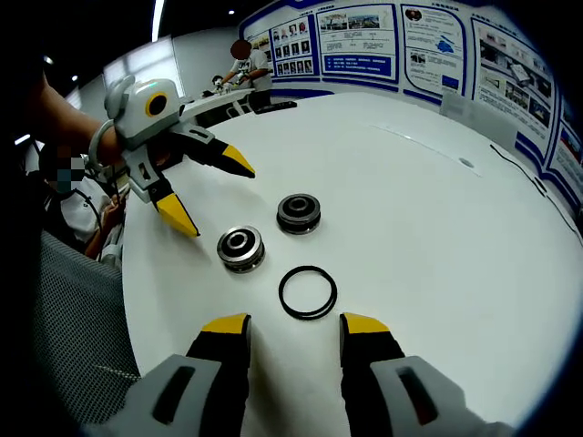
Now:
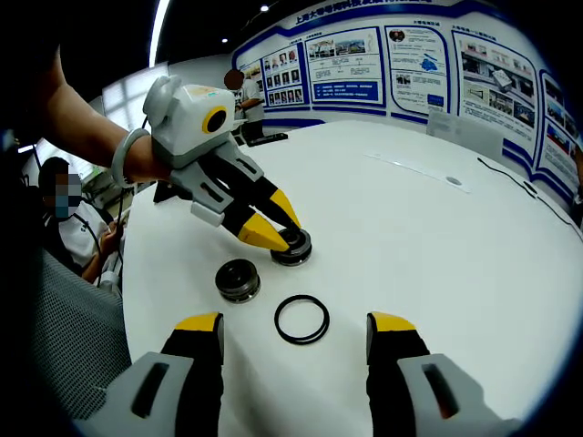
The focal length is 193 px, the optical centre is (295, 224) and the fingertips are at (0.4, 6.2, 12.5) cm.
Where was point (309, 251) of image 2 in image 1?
[317, 219]
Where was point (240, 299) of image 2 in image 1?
[242, 268]
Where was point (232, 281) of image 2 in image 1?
[234, 249]
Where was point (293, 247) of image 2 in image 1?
[301, 214]
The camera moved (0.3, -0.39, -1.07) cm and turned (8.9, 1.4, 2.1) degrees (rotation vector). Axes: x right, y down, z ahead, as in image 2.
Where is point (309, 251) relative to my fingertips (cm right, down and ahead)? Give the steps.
In image 1: (317, 219)
Lens distortion: small
Corrected for the turn = (317, 219) rotated by (-8.9, -1.4, -2.1) degrees = (313, 248)
Disparity in x = 313 - 309 = 4 px, too small to triangulate
Estimated depth ~ 19.7 cm
Right of the camera = (x - centre x) * depth / focal length = (309 - 295) * 19.7 / 193 = 1.4 cm
Down from the camera = (y - centre y) * depth / focal length = (251 - 224) * 19.7 / 193 = 2.8 cm
Offset = (right, down, depth) - fingertips = (1.4, 2.8, 19.7) - (0.4, 6.2, 12.5) = (1.0, -3.4, 7.2) cm
If I closed now, would that point be between the fingertips? no
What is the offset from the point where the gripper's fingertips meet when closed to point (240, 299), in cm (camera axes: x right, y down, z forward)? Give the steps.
In image 1: (242, 268)
Lens distortion: small
Corrected for the turn = (242, 268) rotated by (-8.9, -1.4, -2.1) degrees = (236, 304)
Disparity in y = 304 - 299 = 5 px, too small to triangulate
Estimated depth ~ 16.0 cm
Right of the camera ~ -5.0 cm
Down from the camera ~ 6.7 cm
Offset = (right, down, depth) - fingertips = (-5.0, 6.7, 16.0) - (0.4, 6.2, 12.5) = (-5.4, 0.5, 3.5) cm
If I closed now, would that point be between the fingertips? no
